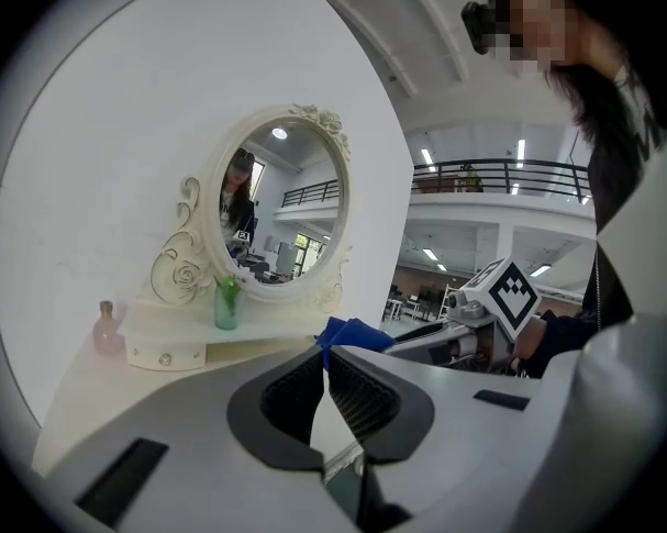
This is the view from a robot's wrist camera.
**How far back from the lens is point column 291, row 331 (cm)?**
Approx. 45.4 cm.

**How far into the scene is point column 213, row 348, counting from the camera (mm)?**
Approx. 364 mm.

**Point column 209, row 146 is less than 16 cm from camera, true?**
No.

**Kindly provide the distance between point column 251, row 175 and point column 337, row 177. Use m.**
Approx. 0.364 m.

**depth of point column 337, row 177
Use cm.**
Approx. 64.3 cm.

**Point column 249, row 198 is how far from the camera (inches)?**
Approx. 16.7 in.

